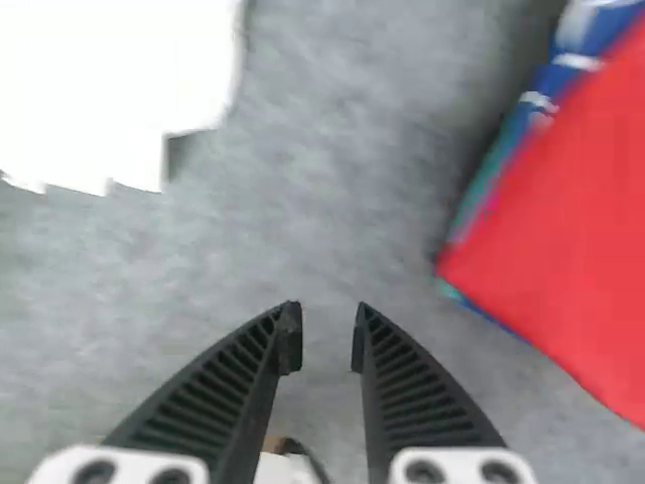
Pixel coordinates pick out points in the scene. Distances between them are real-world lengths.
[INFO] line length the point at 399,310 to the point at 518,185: 9 cm.
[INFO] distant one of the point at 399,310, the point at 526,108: The point at 399,310.
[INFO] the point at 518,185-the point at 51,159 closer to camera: The point at 518,185.
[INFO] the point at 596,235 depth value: 18 cm.
